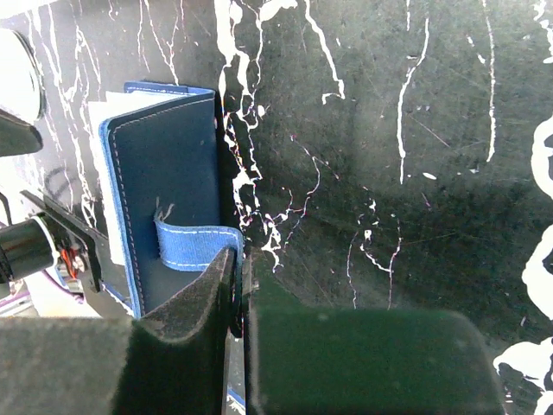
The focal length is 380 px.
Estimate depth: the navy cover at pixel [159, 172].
14.9cm
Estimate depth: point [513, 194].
11.8cm
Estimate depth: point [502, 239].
12.5cm
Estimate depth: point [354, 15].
13.2cm
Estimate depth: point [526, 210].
11.7cm
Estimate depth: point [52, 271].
49.8cm
